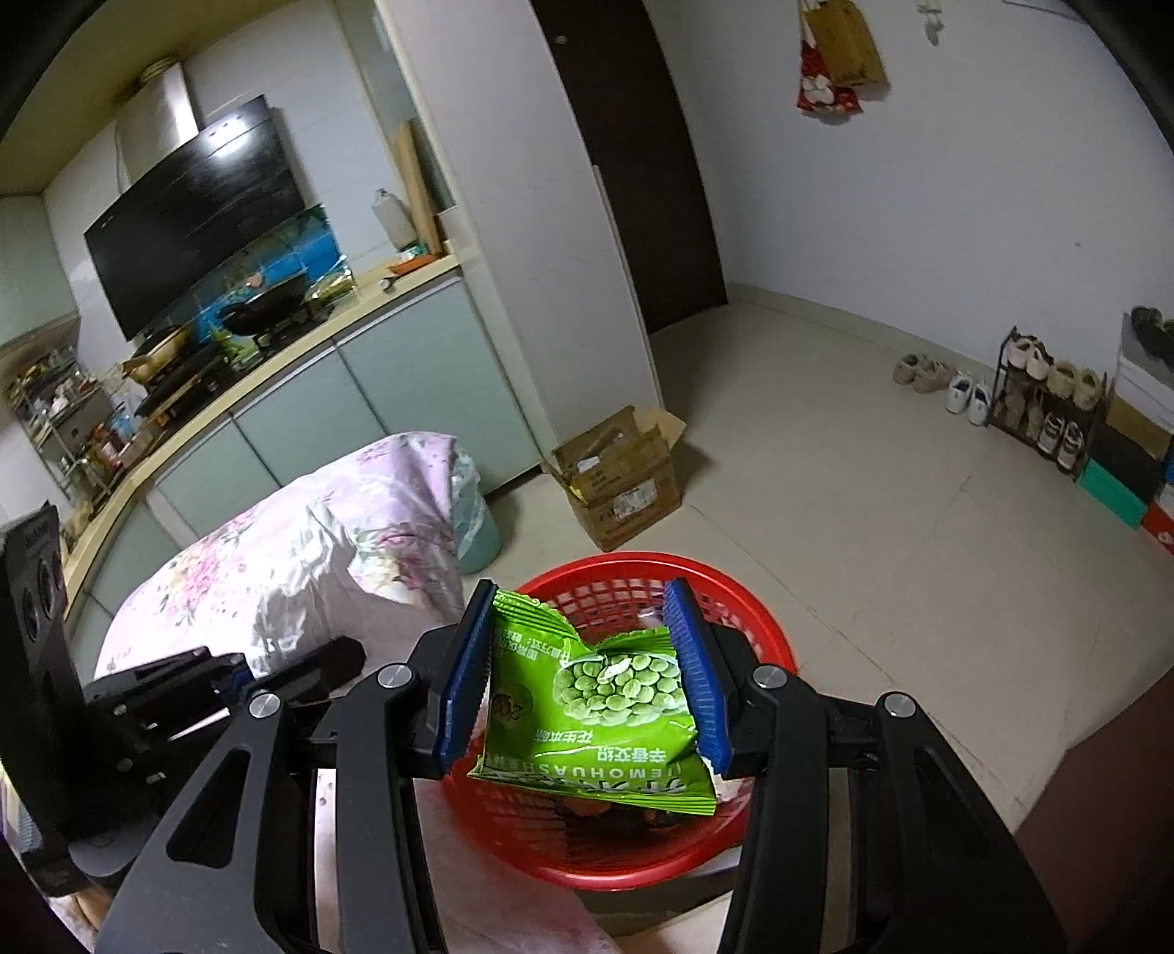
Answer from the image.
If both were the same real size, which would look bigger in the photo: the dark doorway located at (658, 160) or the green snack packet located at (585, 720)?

the green snack packet

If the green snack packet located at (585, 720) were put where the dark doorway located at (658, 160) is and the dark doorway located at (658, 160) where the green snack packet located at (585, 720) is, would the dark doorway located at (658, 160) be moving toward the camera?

yes

